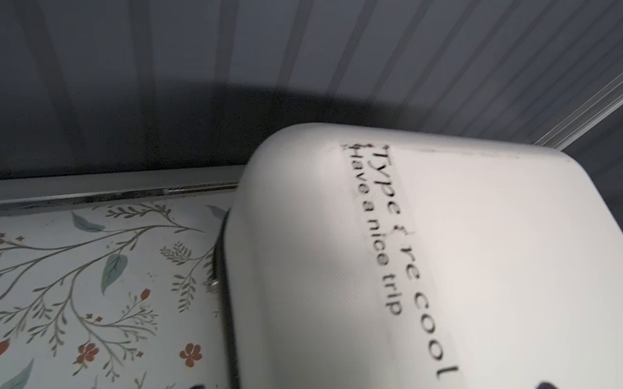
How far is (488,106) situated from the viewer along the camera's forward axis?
19.18 inches

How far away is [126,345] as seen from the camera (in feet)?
0.928

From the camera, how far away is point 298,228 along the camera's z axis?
0.139 m

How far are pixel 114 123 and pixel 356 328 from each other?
297mm

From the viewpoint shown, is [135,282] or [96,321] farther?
[135,282]

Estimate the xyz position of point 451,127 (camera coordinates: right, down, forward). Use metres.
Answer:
(0.229, -0.102, 0.506)

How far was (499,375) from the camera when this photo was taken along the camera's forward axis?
0.127 meters

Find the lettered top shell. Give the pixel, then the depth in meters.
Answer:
(457, 253), 0.155 meters

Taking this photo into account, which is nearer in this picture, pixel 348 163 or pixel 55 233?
pixel 348 163

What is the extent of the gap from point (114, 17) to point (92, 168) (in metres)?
0.166

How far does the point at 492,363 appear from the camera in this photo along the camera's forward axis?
0.130 metres

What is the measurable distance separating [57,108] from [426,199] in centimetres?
29.7

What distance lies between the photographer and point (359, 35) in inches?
12.37

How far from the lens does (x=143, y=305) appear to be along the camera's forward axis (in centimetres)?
30.2

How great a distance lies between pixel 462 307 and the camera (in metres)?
0.139

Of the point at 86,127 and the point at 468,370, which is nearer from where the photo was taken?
the point at 468,370

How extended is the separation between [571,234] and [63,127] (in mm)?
407

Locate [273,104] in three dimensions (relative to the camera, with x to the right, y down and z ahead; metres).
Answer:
(-0.036, -0.087, 0.359)
